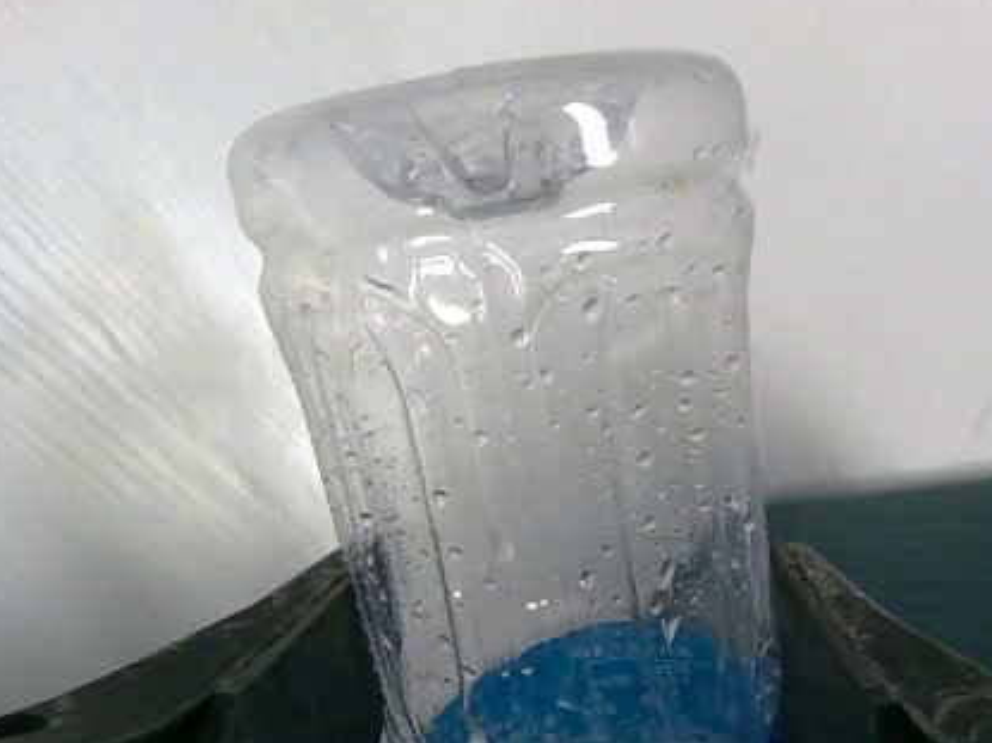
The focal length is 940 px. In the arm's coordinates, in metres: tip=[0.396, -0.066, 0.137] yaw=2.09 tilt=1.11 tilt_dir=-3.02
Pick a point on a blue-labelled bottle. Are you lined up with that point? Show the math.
Blue-labelled bottle: pixel (605, 612)
Going straight down, the gripper lands at: (584, 561)
Offset right in the image: about -0.011 m (measured parallel to the ground, though from here the point appears right of the landing spot)
Offset up in the image: about -0.007 m
Image right, in the arm's axes = (cos(yaw), sin(yaw)) = (cos(2.09), sin(2.09)) = (-0.496, 0.868)
Image up, in the arm's axes = (-sin(yaw), cos(yaw)) = (-0.868, -0.496)
Move = offset right * image right + offset up * image up = -0.011 * (-0.496, 0.868) + (-0.007) * (-0.868, -0.496) = (0.012, -0.006) m
Goal = tip + move = (0.396, -0.066) + (0.012, -0.006) = (0.408, -0.072) m
Distance to move = sqrt(0.012^2 + (-0.006)^2) = 0.013 m
Lined up (within 0.02 m)? 0.013 < 0.02, so yes
